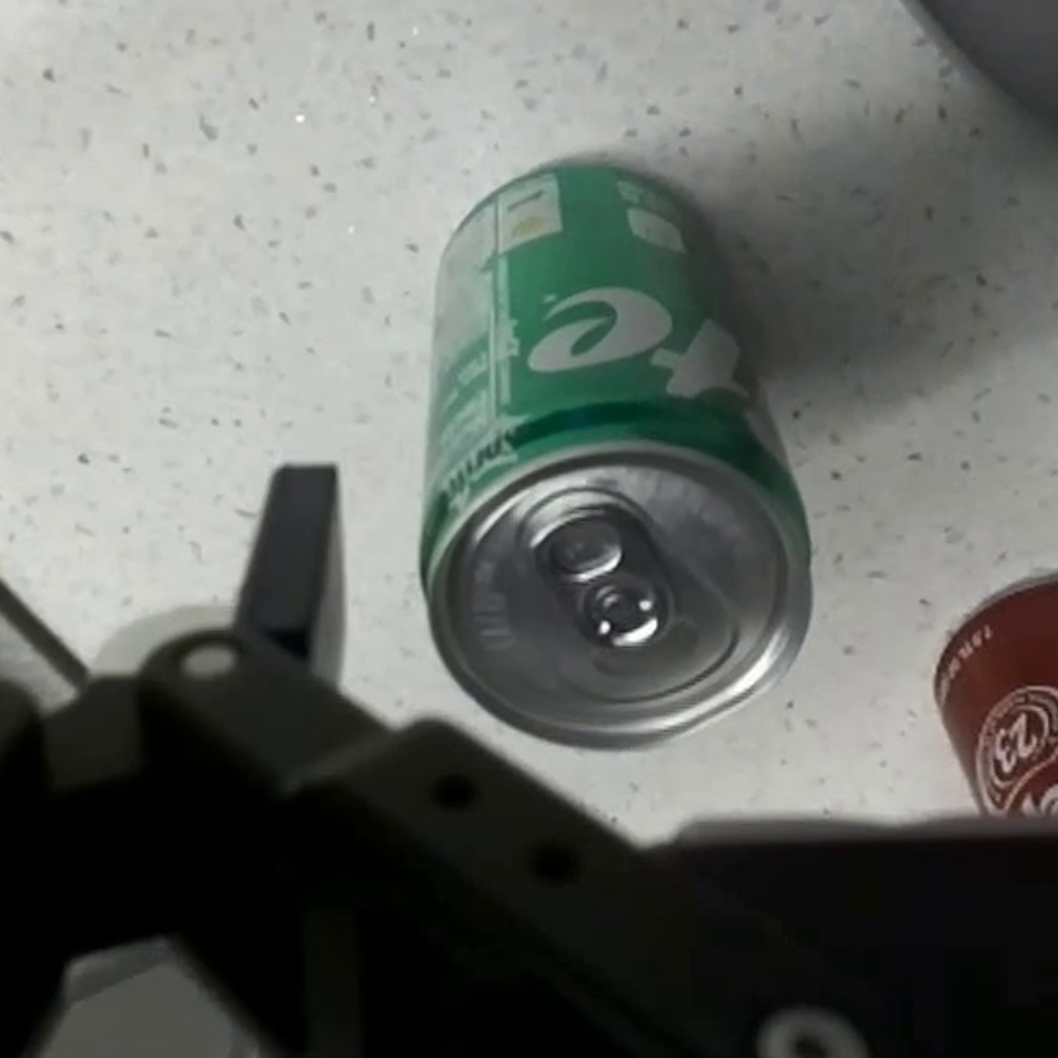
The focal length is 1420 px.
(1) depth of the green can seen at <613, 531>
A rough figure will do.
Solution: 0.19 m
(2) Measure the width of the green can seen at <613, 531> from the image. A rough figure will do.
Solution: 0.05 m
